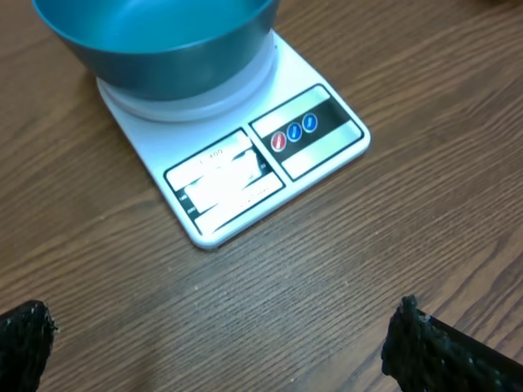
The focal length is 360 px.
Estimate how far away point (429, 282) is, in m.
0.226
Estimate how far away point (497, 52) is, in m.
0.302
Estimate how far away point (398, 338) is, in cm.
9.1
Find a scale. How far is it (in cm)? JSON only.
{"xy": [236, 145], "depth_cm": 25.4}
